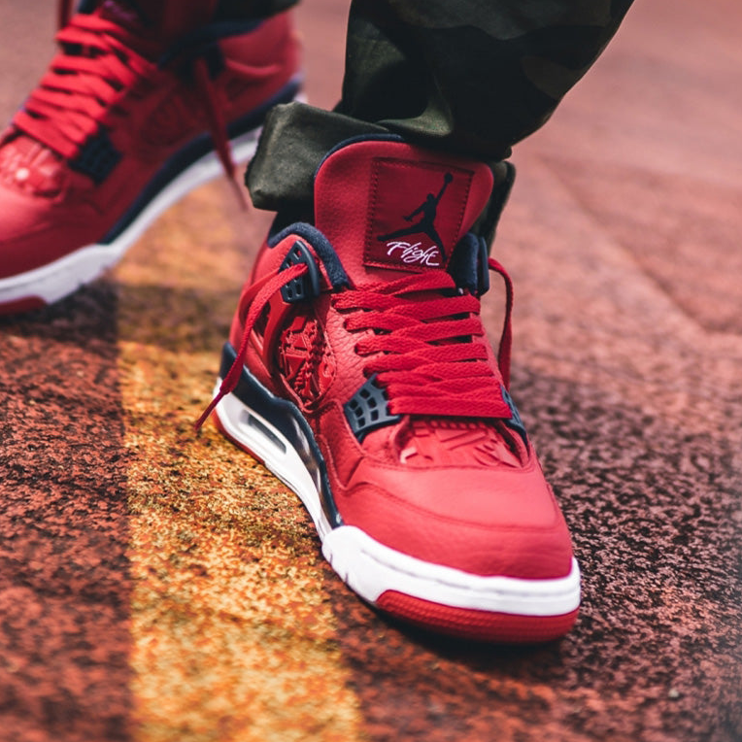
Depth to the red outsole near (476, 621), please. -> 26.9 inches
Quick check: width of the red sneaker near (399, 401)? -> 5.2 inches
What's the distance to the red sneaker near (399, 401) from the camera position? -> 29.1 inches
